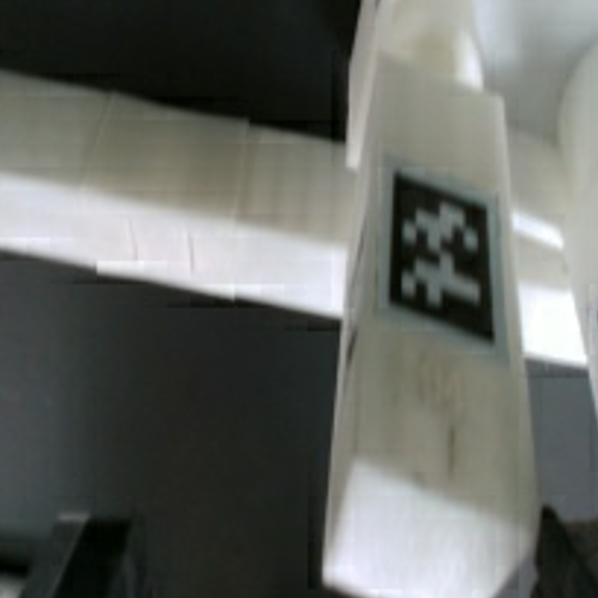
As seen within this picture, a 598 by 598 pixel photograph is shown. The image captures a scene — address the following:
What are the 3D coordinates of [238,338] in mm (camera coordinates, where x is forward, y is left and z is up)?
(226, 29, -11)

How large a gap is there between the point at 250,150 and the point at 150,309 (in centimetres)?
8.7

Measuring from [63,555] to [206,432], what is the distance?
19.2cm

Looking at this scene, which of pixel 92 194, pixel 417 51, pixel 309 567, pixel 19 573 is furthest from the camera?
pixel 19 573

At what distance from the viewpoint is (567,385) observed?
0.214 meters

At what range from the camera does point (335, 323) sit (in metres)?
0.214

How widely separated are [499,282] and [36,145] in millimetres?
146

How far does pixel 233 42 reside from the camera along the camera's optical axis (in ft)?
0.511

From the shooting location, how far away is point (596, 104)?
0.472ft

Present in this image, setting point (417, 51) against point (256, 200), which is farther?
point (256, 200)

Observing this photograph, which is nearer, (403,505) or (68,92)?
(403,505)

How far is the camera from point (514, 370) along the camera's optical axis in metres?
0.081

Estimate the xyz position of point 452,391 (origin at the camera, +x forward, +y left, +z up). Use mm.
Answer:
(77, -26, -9)

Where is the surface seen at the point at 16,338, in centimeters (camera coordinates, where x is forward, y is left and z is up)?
(24.7, 14.7, -1.2)

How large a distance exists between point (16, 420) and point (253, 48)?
221 millimetres

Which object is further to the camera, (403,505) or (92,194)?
(92,194)

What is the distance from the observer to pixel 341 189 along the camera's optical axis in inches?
6.23

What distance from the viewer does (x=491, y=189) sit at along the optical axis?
0.315 ft

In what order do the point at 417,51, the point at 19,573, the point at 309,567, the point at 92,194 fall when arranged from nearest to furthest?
the point at 417,51 → the point at 92,194 → the point at 309,567 → the point at 19,573

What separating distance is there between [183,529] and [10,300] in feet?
0.468

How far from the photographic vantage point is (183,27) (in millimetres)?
156

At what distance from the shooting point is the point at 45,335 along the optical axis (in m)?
0.242

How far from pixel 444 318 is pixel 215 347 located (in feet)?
0.537
